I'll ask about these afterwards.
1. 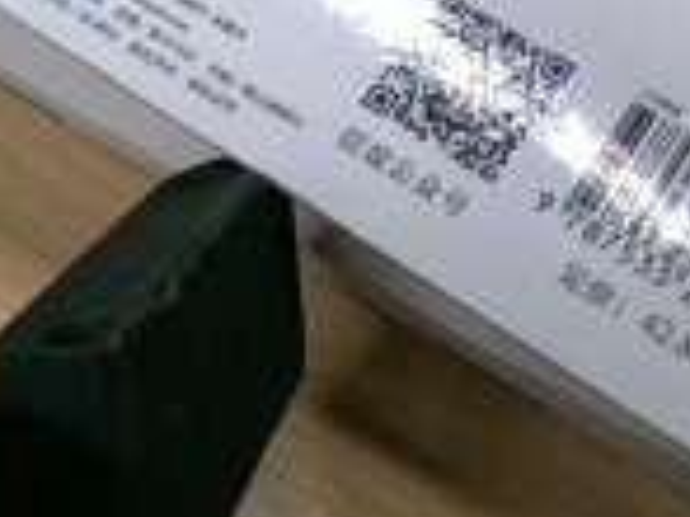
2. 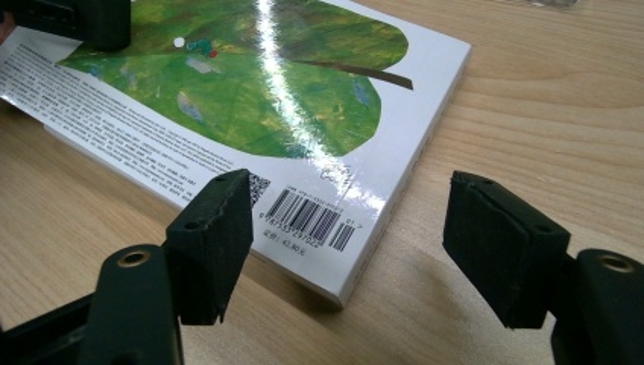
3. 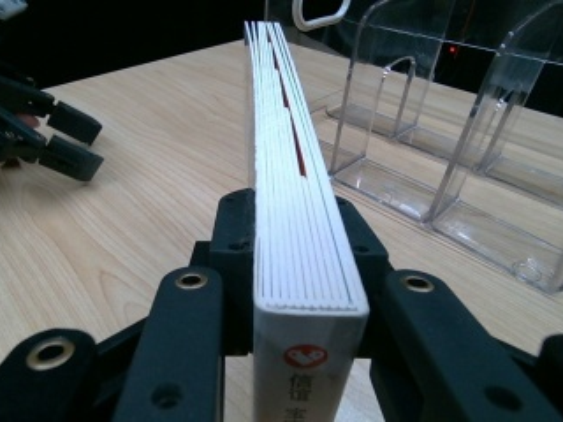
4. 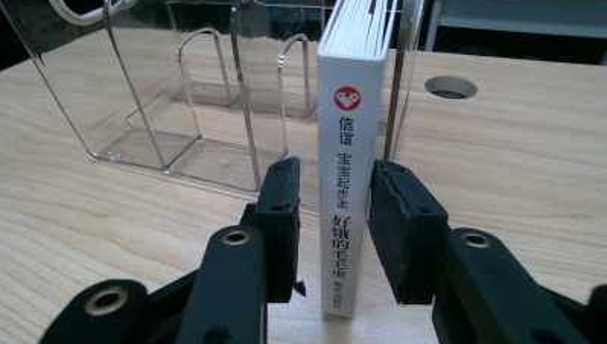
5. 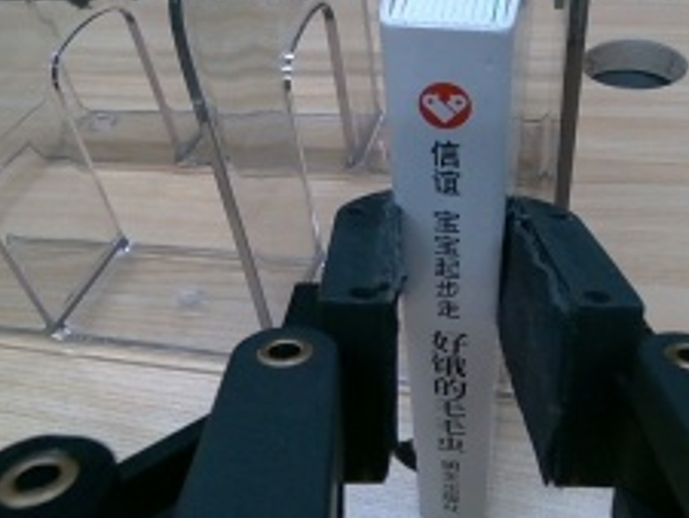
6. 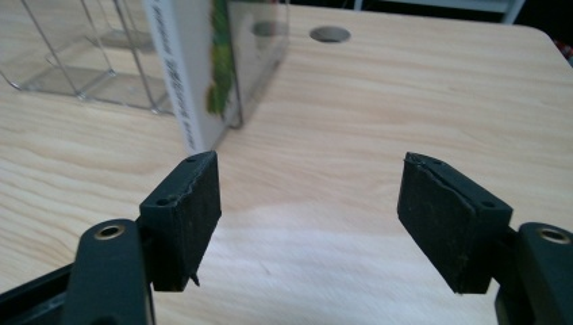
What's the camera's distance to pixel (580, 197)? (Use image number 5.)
24.7cm
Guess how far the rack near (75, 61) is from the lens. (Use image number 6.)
25.1cm
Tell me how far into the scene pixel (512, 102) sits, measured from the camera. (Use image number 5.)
8.1cm
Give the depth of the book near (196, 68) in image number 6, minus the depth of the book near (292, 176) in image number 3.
7.3cm
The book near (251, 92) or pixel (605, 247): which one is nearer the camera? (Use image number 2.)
Pixel (605, 247)
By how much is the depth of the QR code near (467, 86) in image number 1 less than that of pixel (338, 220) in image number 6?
8.2cm
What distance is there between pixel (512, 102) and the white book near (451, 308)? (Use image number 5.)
3.5cm
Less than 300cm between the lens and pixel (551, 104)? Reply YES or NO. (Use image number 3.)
YES
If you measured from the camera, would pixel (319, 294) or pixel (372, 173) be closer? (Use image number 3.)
Pixel (319, 294)
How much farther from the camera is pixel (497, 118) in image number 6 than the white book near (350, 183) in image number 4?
14.8cm
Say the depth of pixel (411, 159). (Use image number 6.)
9.4cm
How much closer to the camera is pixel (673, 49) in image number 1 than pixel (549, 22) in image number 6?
145.6cm
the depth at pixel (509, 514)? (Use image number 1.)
9.9cm
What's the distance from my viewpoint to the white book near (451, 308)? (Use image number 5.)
10.3cm
